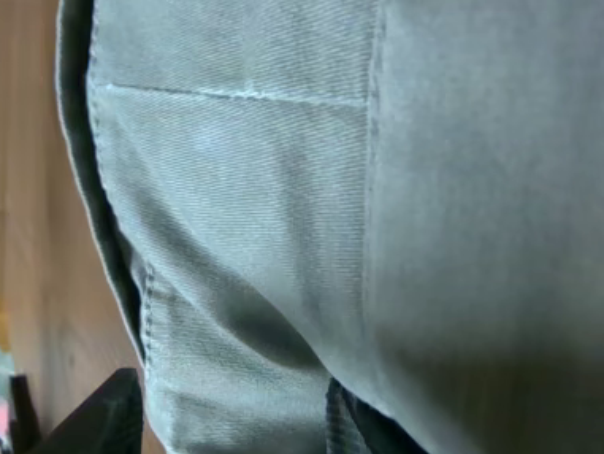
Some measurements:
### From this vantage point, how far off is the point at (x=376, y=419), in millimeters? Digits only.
75

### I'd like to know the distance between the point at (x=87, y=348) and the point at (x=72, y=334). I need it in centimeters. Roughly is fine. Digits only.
6

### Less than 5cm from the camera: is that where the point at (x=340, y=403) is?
No

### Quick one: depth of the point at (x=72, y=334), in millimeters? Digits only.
386

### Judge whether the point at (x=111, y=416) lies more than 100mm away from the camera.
No

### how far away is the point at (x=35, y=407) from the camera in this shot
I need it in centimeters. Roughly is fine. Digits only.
57

